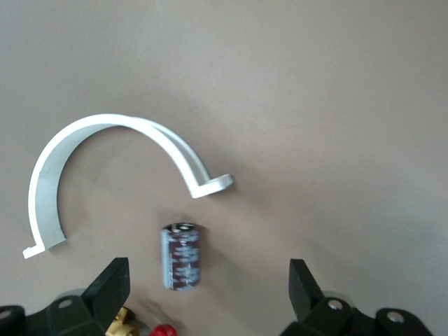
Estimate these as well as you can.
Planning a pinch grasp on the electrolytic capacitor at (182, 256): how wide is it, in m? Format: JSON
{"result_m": 0.031}
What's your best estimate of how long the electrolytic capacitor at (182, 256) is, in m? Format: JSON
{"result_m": 0.052}
